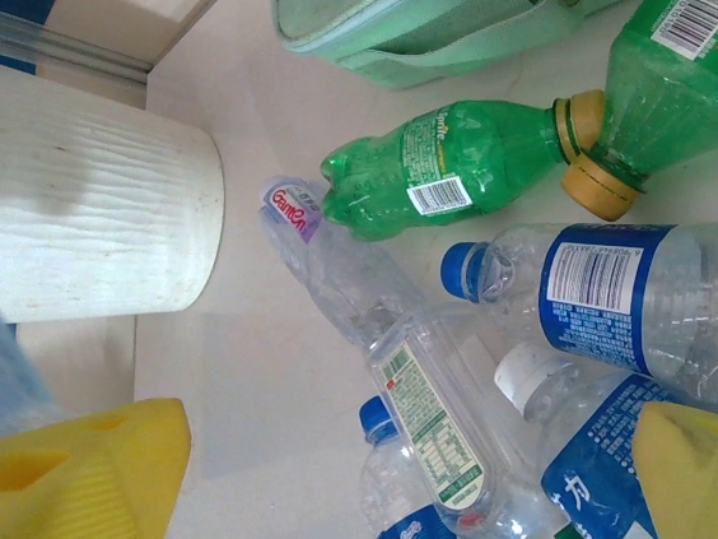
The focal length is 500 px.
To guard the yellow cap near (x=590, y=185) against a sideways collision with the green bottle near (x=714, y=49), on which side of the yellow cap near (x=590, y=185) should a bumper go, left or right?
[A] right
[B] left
A
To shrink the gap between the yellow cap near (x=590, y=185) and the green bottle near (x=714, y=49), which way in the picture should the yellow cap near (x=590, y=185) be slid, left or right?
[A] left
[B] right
B
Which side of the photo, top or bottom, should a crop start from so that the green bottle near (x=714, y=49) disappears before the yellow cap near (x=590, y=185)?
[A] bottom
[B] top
B
